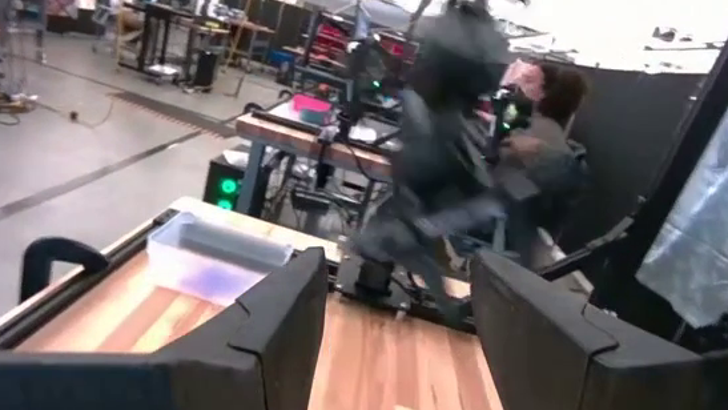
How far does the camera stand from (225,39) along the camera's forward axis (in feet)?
18.036

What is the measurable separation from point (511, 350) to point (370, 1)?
5.593 m

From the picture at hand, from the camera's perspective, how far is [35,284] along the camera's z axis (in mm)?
549

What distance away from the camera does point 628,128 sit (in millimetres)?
3274

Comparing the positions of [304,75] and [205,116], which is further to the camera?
[205,116]

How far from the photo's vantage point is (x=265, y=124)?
1725 mm

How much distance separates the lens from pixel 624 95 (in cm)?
340.7

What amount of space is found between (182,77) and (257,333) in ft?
20.496

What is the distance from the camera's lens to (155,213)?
256.9 cm

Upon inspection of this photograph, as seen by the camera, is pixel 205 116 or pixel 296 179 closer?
pixel 296 179

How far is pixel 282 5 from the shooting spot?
532.3cm

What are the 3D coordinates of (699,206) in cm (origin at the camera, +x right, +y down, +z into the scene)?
(187.4, 1.1, 238.6)

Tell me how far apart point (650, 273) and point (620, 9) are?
311.3 cm

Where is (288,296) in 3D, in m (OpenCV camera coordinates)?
(-0.013, 0.016, 0.076)

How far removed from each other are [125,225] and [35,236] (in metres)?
0.413

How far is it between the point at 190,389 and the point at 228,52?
6.139m

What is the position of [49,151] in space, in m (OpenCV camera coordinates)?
(-2.150, -0.369, 2.910)

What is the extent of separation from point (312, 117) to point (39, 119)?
8.949 ft

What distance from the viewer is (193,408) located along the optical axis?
0.037m

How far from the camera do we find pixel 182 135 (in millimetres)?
4079

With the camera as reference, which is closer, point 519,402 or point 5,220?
point 519,402

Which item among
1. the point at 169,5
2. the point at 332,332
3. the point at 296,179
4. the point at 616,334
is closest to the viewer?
the point at 616,334

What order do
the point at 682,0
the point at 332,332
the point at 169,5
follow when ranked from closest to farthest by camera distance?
1. the point at 332,332
2. the point at 682,0
3. the point at 169,5
